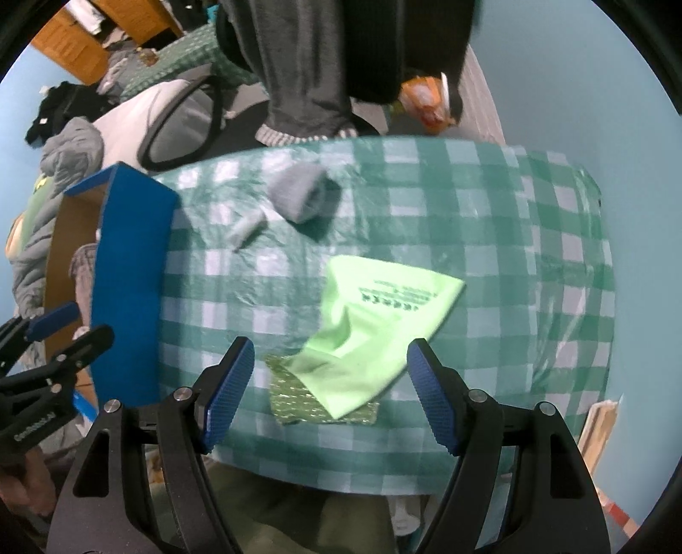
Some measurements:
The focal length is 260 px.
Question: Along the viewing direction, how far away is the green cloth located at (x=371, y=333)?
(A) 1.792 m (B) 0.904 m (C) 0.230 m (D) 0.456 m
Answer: C

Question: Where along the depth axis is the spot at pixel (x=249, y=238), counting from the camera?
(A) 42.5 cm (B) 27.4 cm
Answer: B

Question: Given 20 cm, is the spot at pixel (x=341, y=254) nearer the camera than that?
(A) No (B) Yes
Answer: A

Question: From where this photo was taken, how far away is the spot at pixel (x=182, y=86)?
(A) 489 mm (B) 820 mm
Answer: B

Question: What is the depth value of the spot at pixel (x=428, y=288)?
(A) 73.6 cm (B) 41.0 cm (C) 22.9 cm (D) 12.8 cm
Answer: C

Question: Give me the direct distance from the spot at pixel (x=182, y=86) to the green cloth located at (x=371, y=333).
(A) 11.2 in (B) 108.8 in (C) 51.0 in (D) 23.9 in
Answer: C

